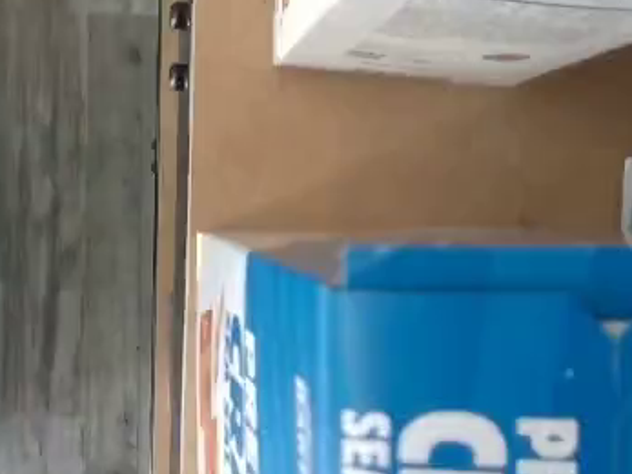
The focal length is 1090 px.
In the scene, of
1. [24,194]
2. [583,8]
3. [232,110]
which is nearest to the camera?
[583,8]

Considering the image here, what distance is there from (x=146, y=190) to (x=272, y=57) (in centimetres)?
72.4

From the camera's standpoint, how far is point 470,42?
251 millimetres

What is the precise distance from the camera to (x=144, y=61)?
3.362ft

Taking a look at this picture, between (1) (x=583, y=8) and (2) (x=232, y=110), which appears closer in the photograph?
(1) (x=583, y=8)

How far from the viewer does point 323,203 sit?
12.59 inches

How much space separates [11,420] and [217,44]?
2.524 feet

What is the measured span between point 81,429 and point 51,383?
0.050 metres

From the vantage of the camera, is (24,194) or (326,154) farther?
(24,194)

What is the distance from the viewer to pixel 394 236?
1.054ft

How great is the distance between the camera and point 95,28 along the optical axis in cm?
101.7

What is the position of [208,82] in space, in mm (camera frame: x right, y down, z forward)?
(-31, -44, 316)

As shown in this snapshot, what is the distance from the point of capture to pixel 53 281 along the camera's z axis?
3.326 feet

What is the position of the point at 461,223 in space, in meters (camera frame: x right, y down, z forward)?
(0.043, -0.004, 0.327)

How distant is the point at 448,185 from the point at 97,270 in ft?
2.420

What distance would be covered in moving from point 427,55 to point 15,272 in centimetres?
79.8

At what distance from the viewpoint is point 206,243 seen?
283mm

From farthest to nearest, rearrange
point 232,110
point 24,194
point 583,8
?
1. point 24,194
2. point 232,110
3. point 583,8

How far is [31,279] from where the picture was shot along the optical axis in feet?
3.315

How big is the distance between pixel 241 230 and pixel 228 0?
0.218ft

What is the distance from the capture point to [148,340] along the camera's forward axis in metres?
1.029

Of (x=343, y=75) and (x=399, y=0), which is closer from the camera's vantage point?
(x=399, y=0)

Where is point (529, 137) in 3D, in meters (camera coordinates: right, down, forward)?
(0.064, -0.030, 0.329)
